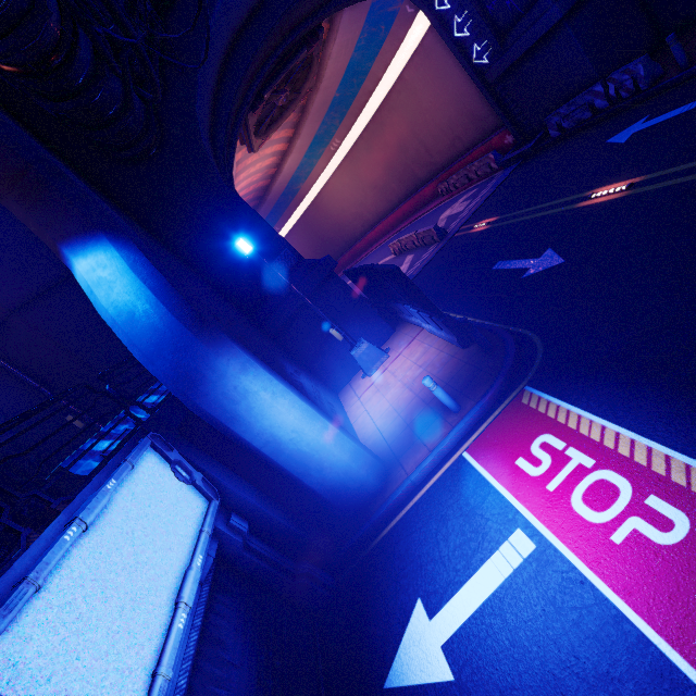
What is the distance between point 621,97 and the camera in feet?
41.4

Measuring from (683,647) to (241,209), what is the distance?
1371 cm

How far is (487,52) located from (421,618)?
21.5 m

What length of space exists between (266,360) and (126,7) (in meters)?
9.81

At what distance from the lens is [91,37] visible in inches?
258

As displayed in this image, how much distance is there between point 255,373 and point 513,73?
1811 centimetres

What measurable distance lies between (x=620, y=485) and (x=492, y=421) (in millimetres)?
2525

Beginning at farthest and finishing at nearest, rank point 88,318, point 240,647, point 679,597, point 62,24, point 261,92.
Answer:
1. point 261,92
2. point 88,318
3. point 62,24
4. point 240,647
5. point 679,597

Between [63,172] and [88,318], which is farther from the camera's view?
[88,318]

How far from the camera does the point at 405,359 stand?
11352 mm

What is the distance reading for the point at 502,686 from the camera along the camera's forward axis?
3.95 metres

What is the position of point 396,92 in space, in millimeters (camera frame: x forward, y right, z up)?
(22938, 3190, 16809)

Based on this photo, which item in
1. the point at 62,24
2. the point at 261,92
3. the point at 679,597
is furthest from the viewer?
the point at 261,92

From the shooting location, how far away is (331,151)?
30594mm

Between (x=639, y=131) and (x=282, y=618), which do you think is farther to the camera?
(x=639, y=131)

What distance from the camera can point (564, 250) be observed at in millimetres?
9031

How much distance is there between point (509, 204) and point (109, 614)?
1661cm

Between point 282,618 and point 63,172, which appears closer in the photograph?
point 282,618

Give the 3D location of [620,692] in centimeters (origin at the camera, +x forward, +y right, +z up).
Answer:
(327, 256, -324)

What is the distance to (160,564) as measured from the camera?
4051 millimetres

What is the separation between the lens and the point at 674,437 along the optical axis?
4344mm

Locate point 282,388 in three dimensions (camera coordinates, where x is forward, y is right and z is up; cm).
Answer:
(707, -134, -83)

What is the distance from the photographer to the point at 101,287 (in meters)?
7.11
